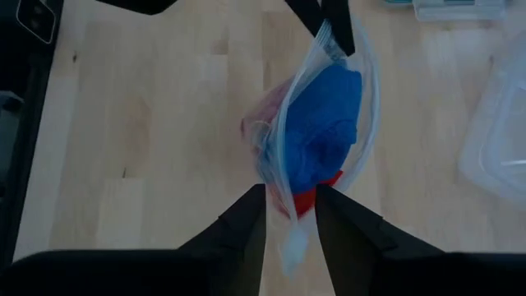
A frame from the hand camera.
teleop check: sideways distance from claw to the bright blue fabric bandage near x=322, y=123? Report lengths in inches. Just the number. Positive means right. 0.6
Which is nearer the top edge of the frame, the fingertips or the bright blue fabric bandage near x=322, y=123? the bright blue fabric bandage near x=322, y=123
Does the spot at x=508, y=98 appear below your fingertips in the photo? no
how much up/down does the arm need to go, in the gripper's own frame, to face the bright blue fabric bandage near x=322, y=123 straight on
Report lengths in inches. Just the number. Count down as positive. -1.0
